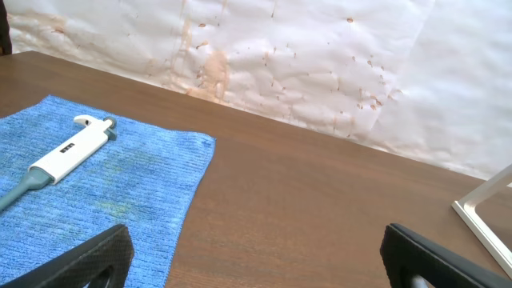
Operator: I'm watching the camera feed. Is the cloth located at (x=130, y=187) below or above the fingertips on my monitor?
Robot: above
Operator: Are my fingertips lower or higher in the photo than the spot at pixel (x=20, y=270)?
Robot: higher
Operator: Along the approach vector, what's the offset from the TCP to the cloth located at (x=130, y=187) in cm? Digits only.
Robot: 18.4
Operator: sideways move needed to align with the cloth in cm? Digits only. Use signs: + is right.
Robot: -16.2
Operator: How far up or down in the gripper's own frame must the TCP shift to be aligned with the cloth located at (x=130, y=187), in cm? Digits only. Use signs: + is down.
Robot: 11.7
